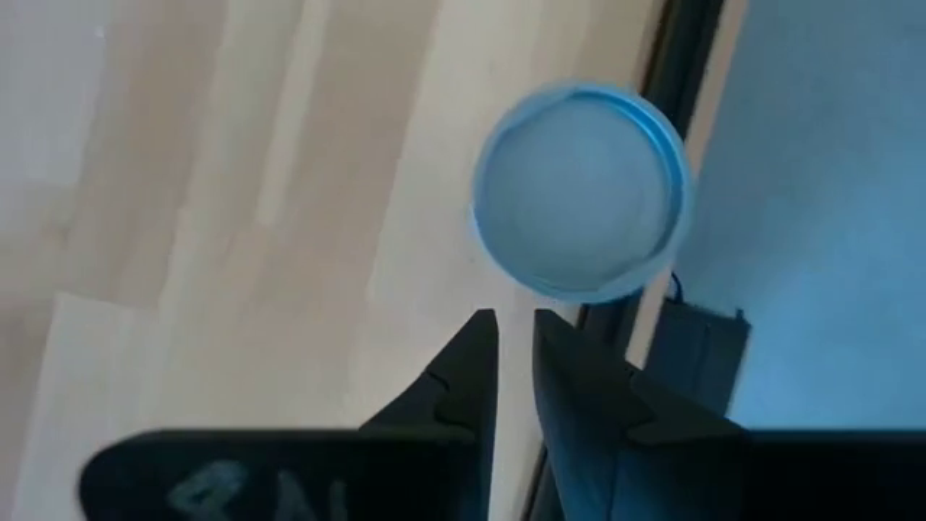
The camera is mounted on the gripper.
Prompt: Which direction, right or left, do you sweep the black frame rail @ column 680, row 87 to get it farther from the gripper, as the camera sees it?
Response: right

Prompt: If the robot turned its wrist camera as little as possible so that the black frame rail @ column 680, row 87 ended up dead centre, would it turn left or right?
Response: right

